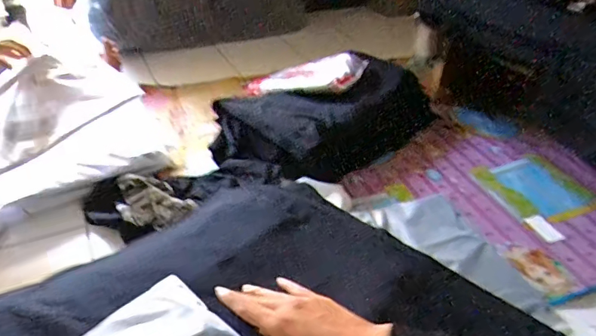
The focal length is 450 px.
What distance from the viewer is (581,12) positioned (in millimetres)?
1137

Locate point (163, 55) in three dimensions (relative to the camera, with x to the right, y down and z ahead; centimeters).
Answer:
(-56.8, -47.4, 189.9)

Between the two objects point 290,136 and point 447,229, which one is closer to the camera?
point 447,229

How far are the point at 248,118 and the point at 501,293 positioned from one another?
2.387 feet

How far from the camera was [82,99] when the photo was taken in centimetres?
102.2

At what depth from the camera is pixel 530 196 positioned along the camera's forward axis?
1.161m

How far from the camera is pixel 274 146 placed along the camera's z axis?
3.804 feet

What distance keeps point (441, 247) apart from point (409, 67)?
30.76 inches

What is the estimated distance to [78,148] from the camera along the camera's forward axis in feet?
3.879

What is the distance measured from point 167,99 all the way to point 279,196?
104.5 centimetres

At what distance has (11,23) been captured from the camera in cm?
174.0

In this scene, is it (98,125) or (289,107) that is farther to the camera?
(98,125)

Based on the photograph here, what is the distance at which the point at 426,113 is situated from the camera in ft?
4.399

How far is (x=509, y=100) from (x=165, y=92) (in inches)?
43.17

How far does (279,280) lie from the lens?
0.488 m

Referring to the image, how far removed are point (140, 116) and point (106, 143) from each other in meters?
0.198

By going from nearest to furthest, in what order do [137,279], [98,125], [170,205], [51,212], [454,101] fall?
[137,279], [170,205], [51,212], [98,125], [454,101]

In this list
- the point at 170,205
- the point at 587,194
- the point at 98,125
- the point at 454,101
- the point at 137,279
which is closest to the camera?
the point at 137,279

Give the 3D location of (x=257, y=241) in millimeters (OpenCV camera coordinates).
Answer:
(-49, 89, 540)

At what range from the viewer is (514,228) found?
1036 millimetres

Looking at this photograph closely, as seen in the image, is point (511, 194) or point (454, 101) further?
point (454, 101)

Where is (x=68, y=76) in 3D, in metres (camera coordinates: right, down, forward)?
(-0.548, -0.218, 1.073)

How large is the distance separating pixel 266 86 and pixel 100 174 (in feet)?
1.897
